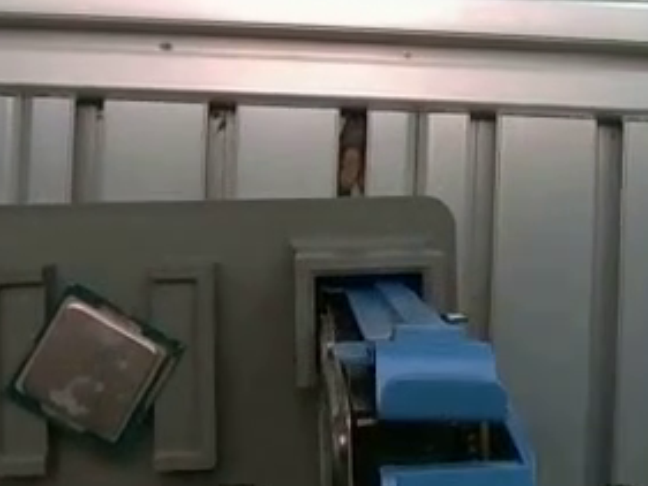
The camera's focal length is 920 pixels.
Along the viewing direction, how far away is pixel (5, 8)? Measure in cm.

Roughly 27.6 cm.

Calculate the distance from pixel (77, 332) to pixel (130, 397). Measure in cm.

Roughly 2.3 cm.

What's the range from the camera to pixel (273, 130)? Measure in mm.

Roughly 279 mm.

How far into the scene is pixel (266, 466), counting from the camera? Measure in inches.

Roughly 10.8 in.

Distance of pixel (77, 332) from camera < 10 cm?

No.

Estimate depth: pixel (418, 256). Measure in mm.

Roughly 258 mm.

